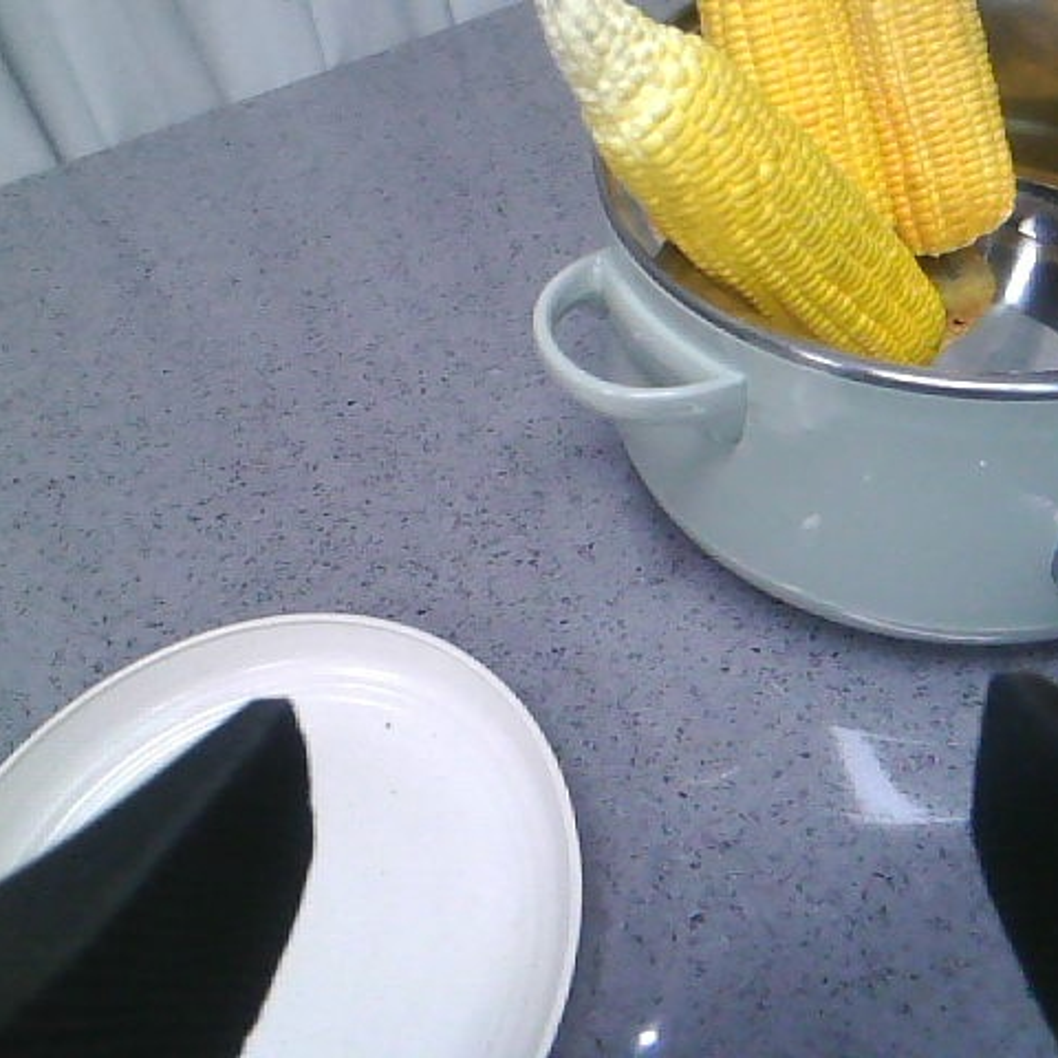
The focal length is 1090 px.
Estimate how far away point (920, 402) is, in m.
0.274
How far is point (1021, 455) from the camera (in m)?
0.279
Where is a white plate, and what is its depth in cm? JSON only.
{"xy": [433, 946], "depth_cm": 31.8}
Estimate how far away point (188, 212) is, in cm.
57.7
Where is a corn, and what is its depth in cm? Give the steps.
Location: (737, 186)
Edge pixels: (674, 241), (790, 120)
Apparent span = sqrt((790 - 674)**2 + (241 - 120)**2) = 168 px
True span ~ 4.4 cm
Depth = focal length * true span / apparent span = 1090 * 4.4 / 168 = 28.5 cm
